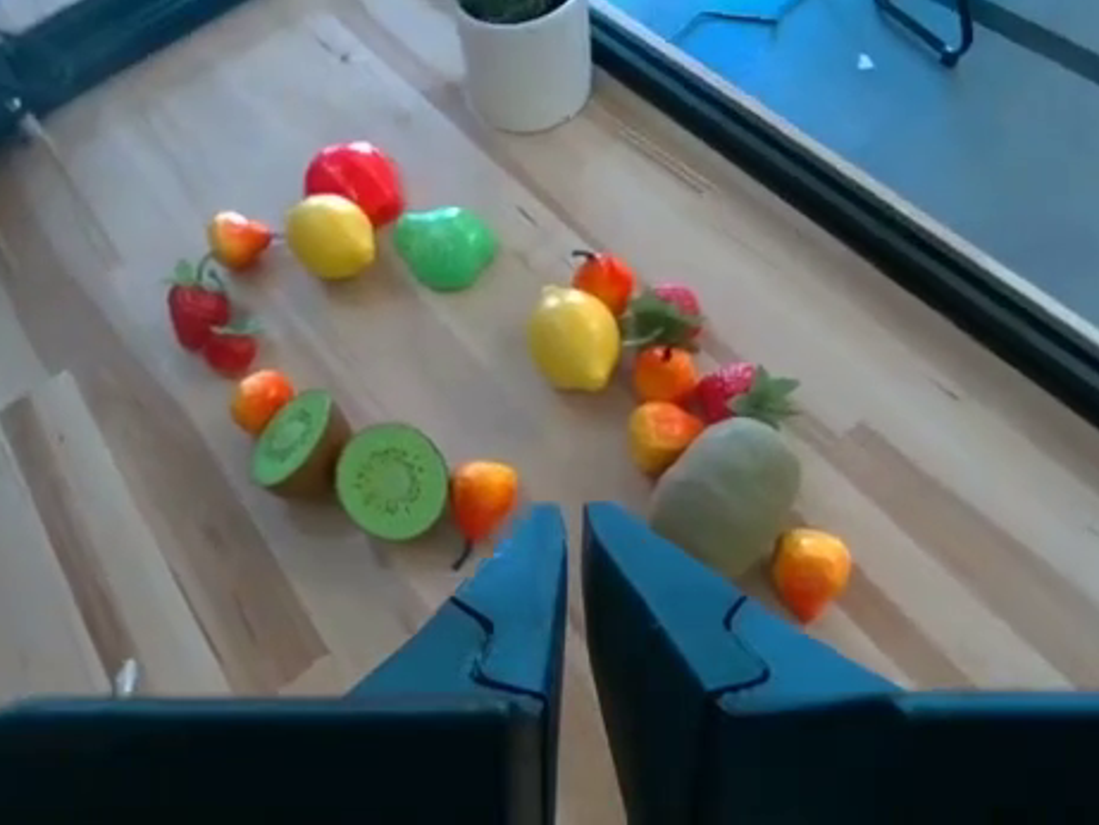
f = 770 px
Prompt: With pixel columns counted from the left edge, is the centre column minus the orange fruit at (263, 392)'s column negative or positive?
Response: Positive.

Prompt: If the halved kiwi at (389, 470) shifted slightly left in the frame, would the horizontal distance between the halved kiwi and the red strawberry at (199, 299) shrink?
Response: Yes.

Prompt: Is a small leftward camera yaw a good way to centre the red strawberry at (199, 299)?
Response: Yes.

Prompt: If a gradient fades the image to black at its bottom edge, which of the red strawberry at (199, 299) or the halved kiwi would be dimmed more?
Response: The halved kiwi.

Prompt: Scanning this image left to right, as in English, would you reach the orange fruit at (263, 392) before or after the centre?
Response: Before.

